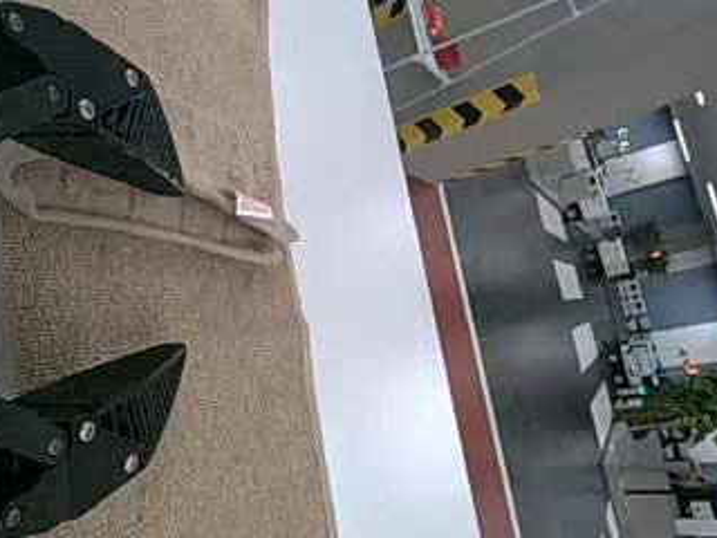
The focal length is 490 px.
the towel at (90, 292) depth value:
0.20 m
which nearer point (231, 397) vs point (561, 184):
Point (231, 397)
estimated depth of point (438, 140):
2.31 m
